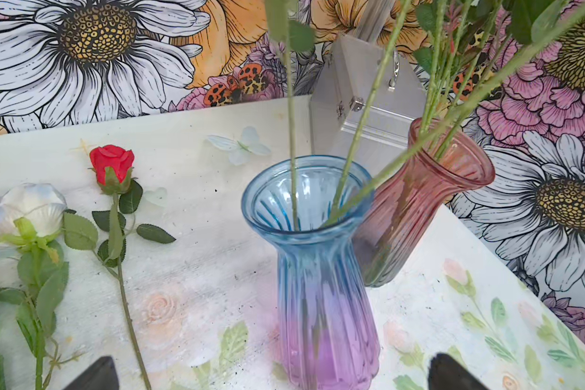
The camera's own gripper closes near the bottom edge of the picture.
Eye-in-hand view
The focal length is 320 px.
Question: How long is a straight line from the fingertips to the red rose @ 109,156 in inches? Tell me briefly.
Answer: 16 inches.

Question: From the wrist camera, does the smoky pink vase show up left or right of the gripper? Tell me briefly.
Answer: The answer is right.

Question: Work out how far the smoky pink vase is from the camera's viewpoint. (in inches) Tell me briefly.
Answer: Approximately 13 inches.

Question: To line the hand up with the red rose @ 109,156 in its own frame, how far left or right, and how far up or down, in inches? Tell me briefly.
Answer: The gripper should go 9 inches left and 2 inches down.

